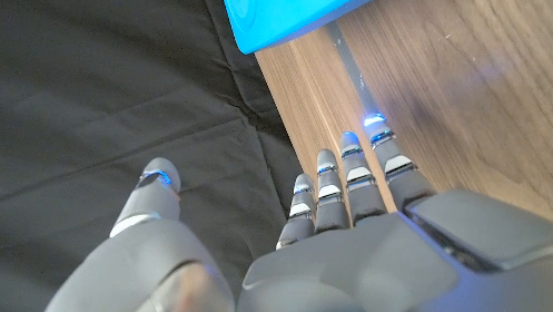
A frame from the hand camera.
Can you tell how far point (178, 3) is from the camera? 597 millimeters
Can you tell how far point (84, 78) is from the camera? 534 millimeters
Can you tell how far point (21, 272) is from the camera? 451 millimeters
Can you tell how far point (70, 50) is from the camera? 541 millimeters
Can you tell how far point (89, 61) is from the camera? 542 millimeters
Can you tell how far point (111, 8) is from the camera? 571 millimeters
